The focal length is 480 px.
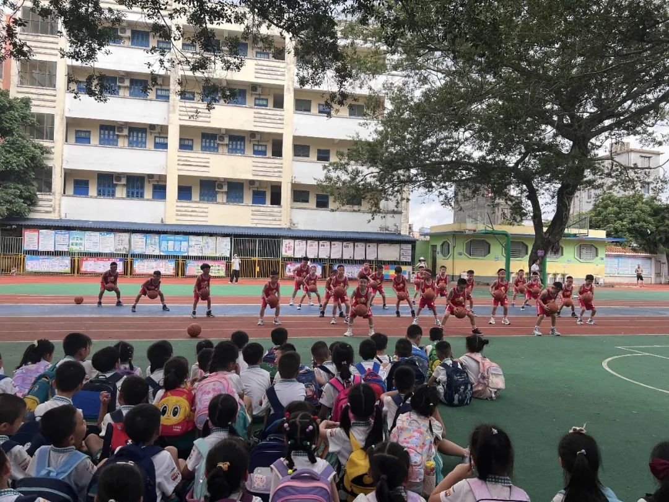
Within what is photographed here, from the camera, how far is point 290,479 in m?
2.78

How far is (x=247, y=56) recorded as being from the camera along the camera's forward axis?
3166cm

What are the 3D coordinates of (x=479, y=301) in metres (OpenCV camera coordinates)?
(6.44, 2.25, 21.28)

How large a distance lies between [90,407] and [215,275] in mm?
24442

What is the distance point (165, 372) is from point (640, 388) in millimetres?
7063

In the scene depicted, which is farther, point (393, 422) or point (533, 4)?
point (533, 4)

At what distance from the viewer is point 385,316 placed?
15125mm

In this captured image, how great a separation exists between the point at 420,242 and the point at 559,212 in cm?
1234

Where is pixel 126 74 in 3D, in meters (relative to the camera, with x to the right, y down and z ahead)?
(-12.93, -11.00, 29.72)

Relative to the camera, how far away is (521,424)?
18.4ft

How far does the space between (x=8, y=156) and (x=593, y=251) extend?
37.3 metres

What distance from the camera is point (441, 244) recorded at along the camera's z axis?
3347 cm

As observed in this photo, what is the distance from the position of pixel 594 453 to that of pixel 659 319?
16892 mm

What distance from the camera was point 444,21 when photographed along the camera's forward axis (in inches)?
268

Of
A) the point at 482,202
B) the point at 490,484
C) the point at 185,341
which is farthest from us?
the point at 482,202

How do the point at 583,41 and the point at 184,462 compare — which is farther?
the point at 583,41

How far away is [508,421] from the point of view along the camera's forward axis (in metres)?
5.72

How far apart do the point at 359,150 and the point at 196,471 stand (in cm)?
2162

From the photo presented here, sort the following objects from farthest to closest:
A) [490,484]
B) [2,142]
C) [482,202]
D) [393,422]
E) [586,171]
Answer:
[482,202]
[2,142]
[586,171]
[393,422]
[490,484]

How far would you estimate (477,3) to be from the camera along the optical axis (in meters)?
6.64

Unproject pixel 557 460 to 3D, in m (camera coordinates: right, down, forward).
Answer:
(2.15, 2.02, 4.60)

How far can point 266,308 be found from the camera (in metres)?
15.6

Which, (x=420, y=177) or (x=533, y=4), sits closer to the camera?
(x=533, y=4)
